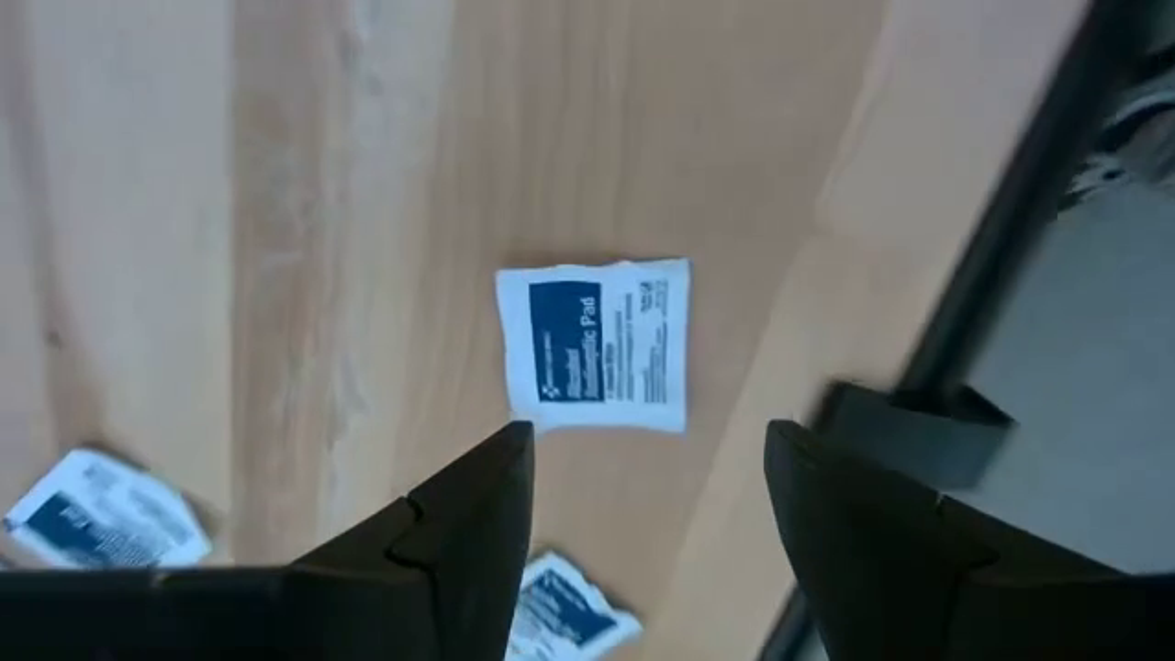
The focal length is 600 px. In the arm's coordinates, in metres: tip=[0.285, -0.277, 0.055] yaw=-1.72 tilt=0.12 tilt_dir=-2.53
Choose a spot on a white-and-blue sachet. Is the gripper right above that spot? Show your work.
White-and-blue sachet: at (595, 344)
Spot straight below the gripper: (615, 328)
Gap right in the image: about -0.005 m
Gap up in the image: about -0.004 m
Image right, in the arm's axes = (cos(yaw), sin(yaw)) = (cos(-1.72), sin(-1.72)) = (-0.149, -0.989)
Image up, in the arm's axes = (-sin(yaw), cos(yaw)) = (0.989, -0.149)
Move = gap right * image right + gap up * image up = -0.005 * (-0.149, -0.989) + (-0.004) * (0.989, -0.149) = (-0.003, 0.006) m
New position = tip + move = (0.285, -0.277) + (-0.003, 0.006) = (0.282, -0.271) m
Length of the move = sqrt((-0.003)^2 + 0.006^2) = 0.007 m
Lined up (within 0.02 m)? 0.007 < 0.02, so yes
